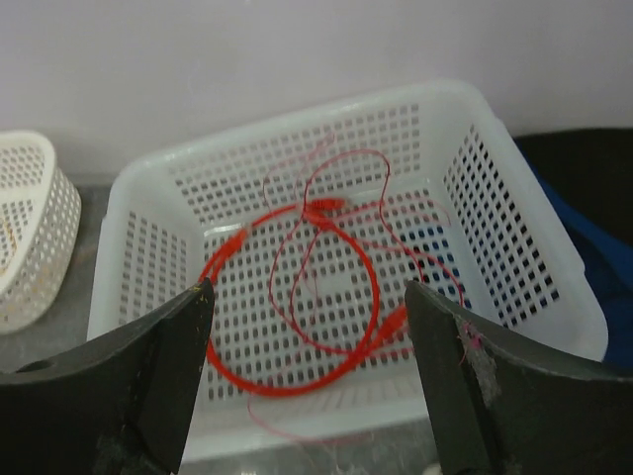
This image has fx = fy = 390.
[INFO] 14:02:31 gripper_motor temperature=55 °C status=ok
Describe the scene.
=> A large white perforated basket sits in front of a plain pale wall, holding a looped red cable or tube and thinner red strands. Part of another white basket is on the left, and something dark and blue is on the right. Two black gripper fingers reach in from the bottom of the view.
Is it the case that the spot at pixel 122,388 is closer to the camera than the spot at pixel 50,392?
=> No.
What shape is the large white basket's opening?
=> Roughly rectangular with rounded corners
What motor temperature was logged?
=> The logged gripper motor temperature was 55 °C.
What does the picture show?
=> Two black gripper fingers are in front of a white perforated basket containing red cable-like loops and thin strands.
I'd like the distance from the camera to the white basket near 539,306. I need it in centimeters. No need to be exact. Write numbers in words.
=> Twenty-seven centimetres.
